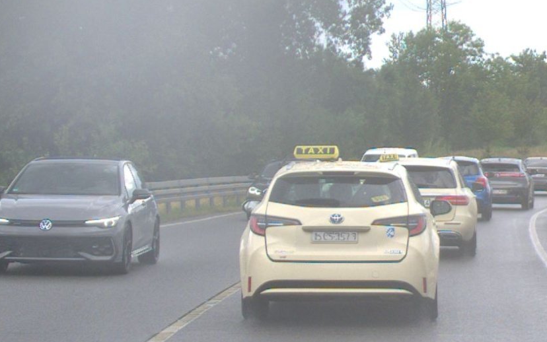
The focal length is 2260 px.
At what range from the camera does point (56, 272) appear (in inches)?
1125

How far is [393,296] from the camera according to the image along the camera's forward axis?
62.5ft

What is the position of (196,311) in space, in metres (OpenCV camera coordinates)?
(-0.73, 1.33, 21.52)

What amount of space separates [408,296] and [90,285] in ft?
24.3

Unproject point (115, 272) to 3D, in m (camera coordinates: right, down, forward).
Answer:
(-2.00, 1.28, 28.89)

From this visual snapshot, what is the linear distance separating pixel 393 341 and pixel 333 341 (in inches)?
19.3

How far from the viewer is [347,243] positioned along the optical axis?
19.2 m

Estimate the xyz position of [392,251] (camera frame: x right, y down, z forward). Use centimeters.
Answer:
(101, 67, 1912)

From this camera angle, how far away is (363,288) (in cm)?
1916

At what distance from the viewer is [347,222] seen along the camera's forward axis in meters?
19.1

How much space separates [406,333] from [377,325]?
20.8 inches

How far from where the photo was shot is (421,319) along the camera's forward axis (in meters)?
20.6

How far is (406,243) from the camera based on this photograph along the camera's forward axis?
19142 millimetres

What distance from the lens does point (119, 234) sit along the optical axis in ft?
92.7

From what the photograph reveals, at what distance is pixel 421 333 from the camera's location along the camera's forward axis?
756 inches
